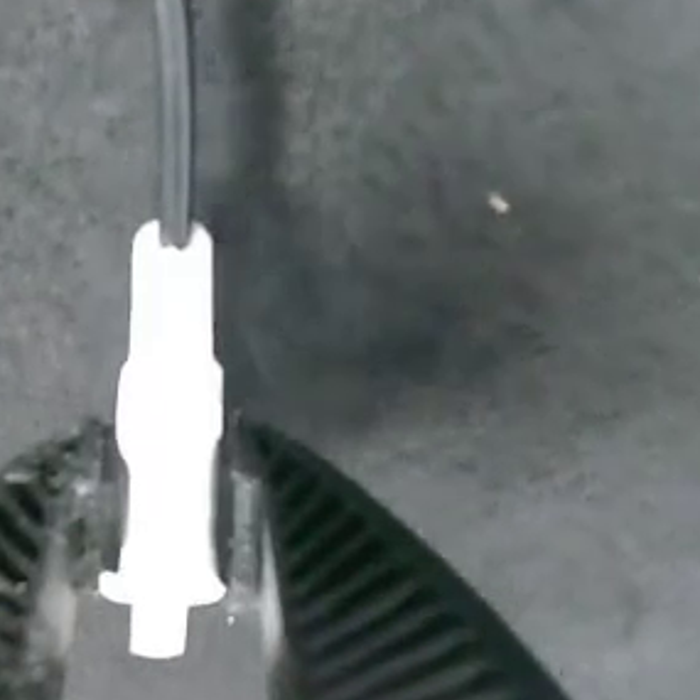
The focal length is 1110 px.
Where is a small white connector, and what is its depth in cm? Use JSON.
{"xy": [173, 377], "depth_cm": 12.2}
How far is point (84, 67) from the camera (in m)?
0.110
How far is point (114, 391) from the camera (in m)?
0.140
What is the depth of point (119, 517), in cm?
12.4
